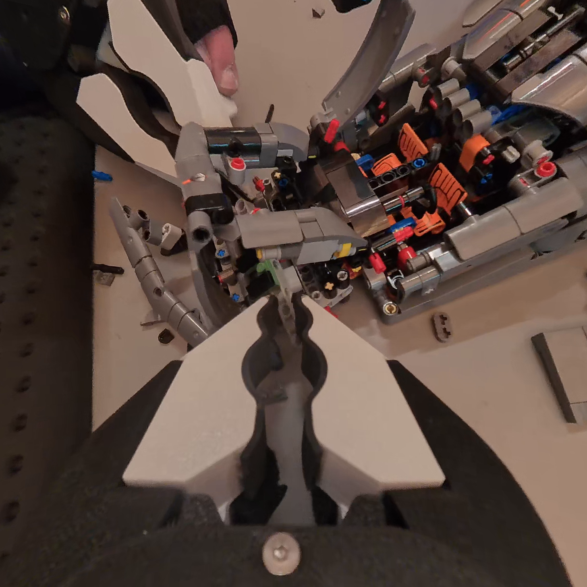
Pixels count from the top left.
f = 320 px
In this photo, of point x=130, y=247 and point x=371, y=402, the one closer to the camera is point x=371, y=402.
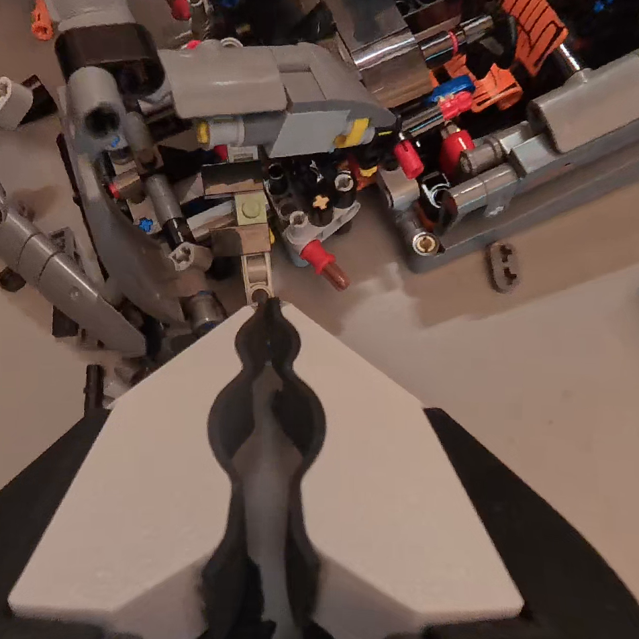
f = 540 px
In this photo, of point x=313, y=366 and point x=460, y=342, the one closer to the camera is point x=313, y=366.
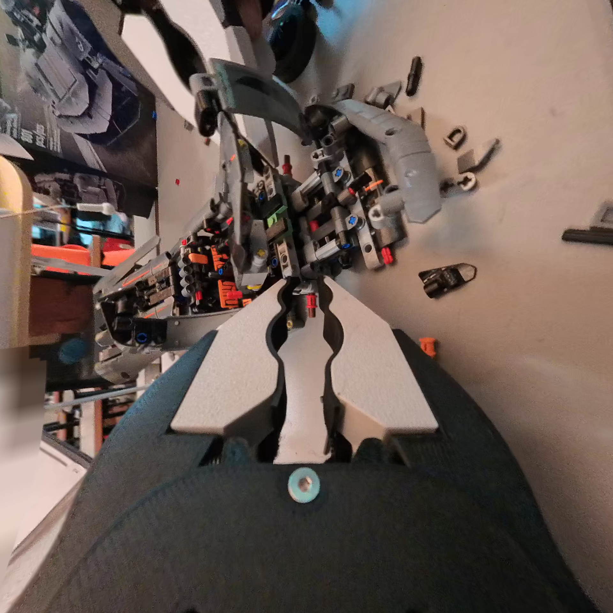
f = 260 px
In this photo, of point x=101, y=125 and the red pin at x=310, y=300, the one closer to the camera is the red pin at x=310, y=300.
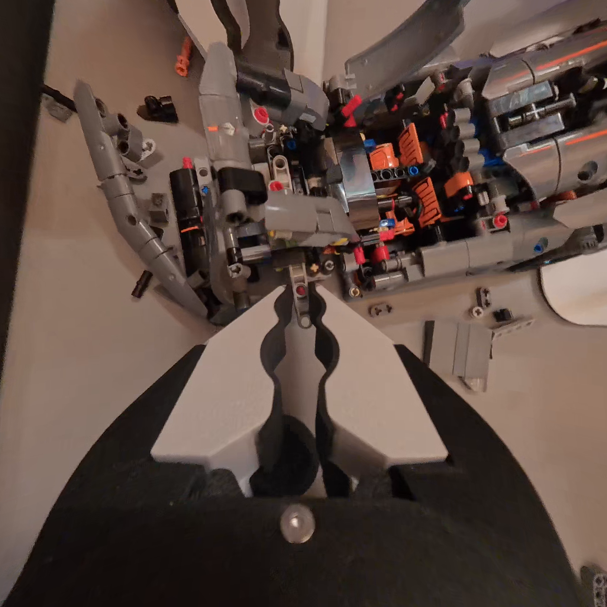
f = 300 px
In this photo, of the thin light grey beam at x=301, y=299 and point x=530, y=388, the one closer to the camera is the thin light grey beam at x=301, y=299.
